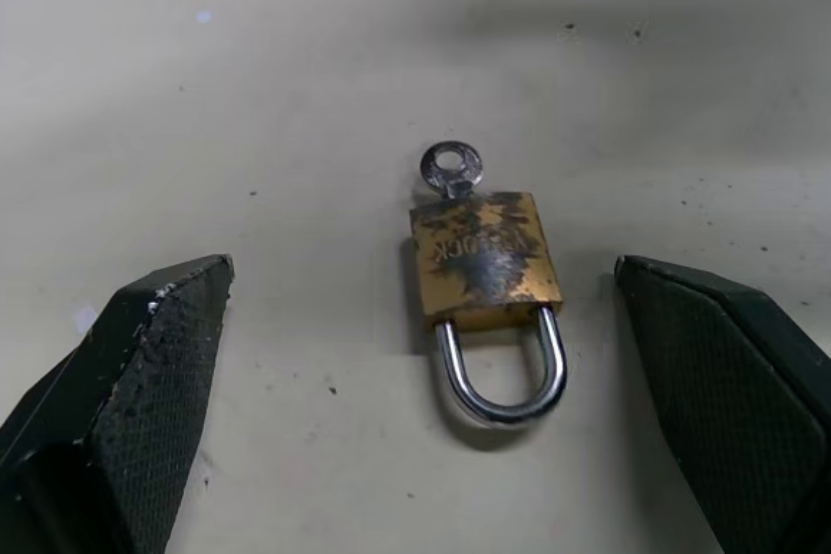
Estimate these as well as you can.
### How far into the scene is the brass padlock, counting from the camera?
9.1 centimeters

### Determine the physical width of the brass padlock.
2.2 centimeters

